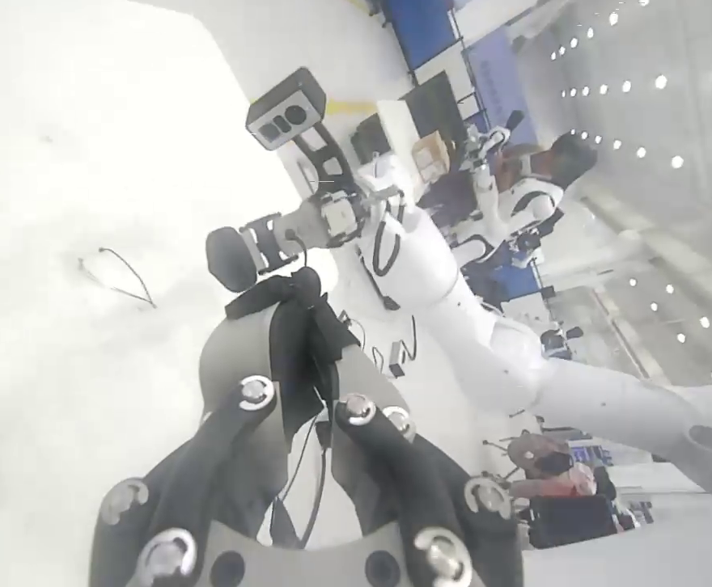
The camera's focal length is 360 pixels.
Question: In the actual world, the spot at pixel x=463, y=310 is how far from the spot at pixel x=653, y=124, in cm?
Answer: Approx. 680.5 centimetres.

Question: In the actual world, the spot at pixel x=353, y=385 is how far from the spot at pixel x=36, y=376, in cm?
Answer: Approx. 34.8 centimetres.

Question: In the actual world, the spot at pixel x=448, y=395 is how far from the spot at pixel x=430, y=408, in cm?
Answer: Approx. 56.3 centimetres.

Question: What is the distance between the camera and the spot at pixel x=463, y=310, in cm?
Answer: Approx. 49.6 centimetres.

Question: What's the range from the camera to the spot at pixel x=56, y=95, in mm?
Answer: Approx. 392 millimetres.

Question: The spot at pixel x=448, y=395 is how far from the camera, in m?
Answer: Approx. 3.402 metres.

